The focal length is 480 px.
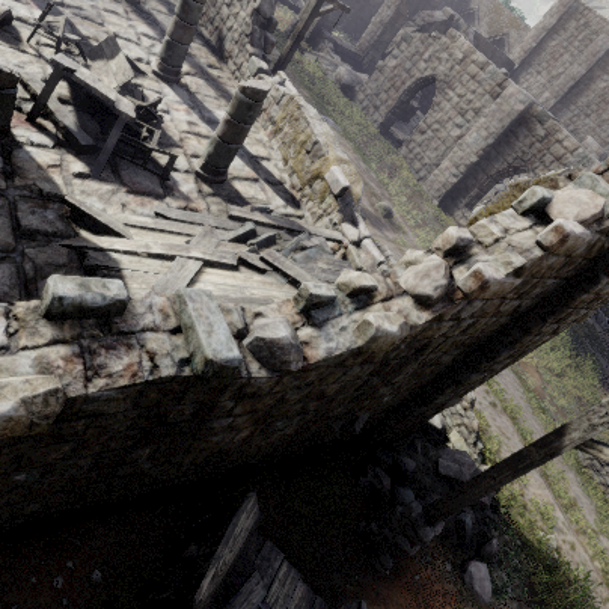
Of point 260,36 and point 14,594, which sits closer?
point 14,594

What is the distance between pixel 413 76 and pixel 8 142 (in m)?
20.6

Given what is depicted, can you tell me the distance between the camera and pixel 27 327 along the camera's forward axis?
3.57 metres

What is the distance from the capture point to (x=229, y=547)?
5.54m

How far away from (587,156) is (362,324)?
56.3 feet

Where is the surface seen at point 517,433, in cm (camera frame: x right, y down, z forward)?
(584, 348, 1303)

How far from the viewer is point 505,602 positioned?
8.99 meters

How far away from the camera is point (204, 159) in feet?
31.6

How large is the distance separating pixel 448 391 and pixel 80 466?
5.69 metres

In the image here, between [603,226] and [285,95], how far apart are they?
29.0ft

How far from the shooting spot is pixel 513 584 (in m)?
9.45

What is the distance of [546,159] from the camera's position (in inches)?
736

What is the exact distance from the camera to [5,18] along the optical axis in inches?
363

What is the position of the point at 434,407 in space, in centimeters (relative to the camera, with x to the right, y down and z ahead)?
(244, 189, 892)

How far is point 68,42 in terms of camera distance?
9911 millimetres

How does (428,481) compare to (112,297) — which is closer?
(112,297)

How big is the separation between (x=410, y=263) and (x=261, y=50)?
34.9 feet

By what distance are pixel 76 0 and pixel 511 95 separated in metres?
16.2

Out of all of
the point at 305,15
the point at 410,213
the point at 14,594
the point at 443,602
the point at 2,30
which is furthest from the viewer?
the point at 410,213

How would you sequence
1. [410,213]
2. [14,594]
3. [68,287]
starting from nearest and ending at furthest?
[68,287] < [14,594] < [410,213]

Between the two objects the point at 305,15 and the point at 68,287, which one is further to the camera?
the point at 305,15

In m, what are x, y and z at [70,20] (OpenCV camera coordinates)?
(-5.29, -6.47, 10.94)

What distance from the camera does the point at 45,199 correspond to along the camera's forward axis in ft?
23.8
